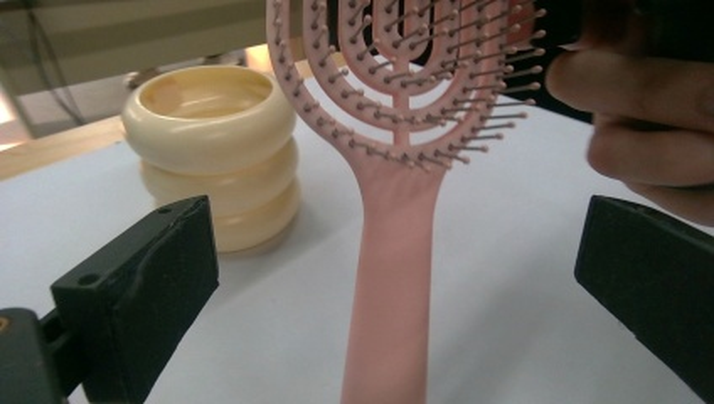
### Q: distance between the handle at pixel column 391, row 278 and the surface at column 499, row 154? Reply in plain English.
The distance from the handle at pixel column 391, row 278 to the surface at column 499, row 154 is 29.0 cm.

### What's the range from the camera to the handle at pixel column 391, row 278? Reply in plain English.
Judging by eye, the handle at pixel column 391, row 278 is 11.7 cm from the camera.

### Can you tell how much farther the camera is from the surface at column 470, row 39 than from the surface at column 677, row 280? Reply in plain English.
From the viewpoint, the surface at column 470, row 39 is farther than the surface at column 677, row 280 by approximately 3.7 cm.

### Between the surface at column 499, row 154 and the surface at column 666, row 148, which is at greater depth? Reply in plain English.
Between the surface at column 499, row 154 and the surface at column 666, row 148, the object deeper in the scene is the surface at column 499, row 154.

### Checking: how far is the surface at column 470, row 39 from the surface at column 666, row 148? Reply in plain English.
The surface at column 666, row 148 lies at a distance from the surface at column 470, row 39 of about 7.3 cm.

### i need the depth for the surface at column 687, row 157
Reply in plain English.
Seen from the camera, the surface at column 687, row 157 lies at a depth of 11.5 cm.

